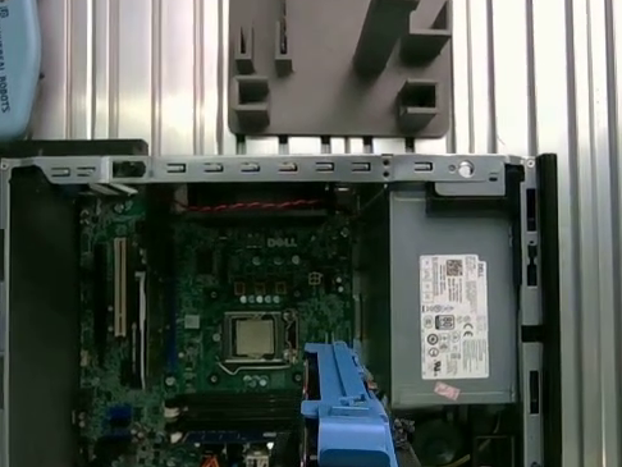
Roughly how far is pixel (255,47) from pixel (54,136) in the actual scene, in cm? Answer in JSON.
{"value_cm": 20.3}
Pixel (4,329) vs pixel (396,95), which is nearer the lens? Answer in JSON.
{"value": "pixel (4,329)"}
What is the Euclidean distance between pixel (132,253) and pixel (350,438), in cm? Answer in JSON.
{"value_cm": 36.2}
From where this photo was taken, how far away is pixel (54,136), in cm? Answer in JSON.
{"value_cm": 47.1}
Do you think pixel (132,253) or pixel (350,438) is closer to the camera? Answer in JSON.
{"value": "pixel (350,438)"}
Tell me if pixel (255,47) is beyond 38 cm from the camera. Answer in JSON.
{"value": true}
